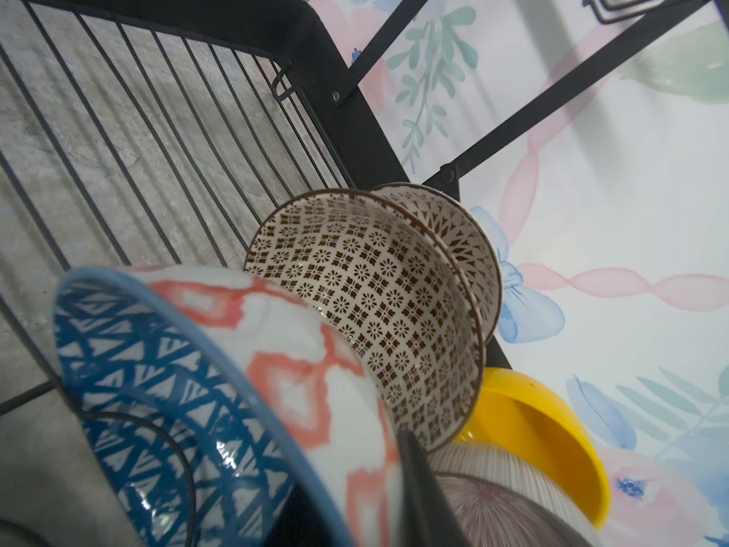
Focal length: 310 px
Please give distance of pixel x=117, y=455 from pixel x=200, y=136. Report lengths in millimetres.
169
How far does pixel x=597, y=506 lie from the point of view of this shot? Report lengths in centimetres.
17.1
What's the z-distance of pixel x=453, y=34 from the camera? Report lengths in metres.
0.240
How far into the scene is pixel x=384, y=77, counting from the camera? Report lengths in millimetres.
274
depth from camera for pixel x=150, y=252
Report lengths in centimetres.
15.4
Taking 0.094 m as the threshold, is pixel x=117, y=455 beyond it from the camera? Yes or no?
Yes
